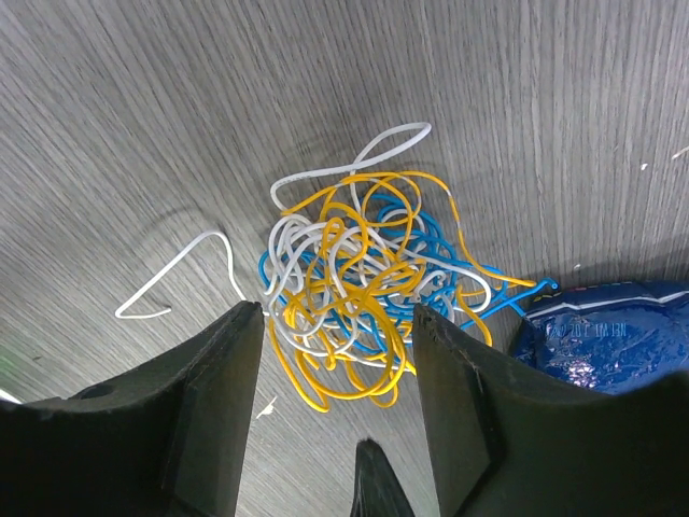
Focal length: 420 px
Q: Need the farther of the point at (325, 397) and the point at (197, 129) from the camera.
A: the point at (325, 397)
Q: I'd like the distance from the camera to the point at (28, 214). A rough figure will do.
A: 15 centimetres
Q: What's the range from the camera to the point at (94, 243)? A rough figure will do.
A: 16 centimetres
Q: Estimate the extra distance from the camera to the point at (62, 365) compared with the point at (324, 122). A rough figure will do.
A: 5 centimetres
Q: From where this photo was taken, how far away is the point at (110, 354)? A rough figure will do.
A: 20 centimetres
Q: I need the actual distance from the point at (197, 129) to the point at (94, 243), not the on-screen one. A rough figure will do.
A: 6 centimetres
